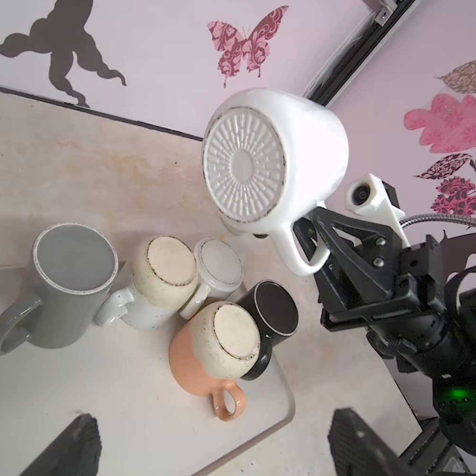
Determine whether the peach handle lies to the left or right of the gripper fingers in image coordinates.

Right.

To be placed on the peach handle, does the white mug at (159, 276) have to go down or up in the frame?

Down.

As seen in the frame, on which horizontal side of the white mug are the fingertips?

Right.

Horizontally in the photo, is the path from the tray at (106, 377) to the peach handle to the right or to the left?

Right.

